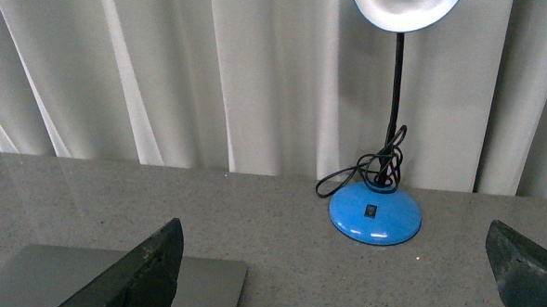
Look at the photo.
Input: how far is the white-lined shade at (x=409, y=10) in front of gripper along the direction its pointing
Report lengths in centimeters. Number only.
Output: 34.4
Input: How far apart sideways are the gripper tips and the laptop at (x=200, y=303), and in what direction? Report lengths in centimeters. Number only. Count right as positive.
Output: -12.1
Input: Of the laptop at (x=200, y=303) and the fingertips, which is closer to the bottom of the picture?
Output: the laptop at (x=200, y=303)
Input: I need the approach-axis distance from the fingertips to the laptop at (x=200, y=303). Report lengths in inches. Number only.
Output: 7.8
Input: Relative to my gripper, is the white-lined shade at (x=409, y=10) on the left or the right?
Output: right
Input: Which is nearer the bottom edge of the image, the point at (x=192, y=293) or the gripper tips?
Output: the point at (x=192, y=293)
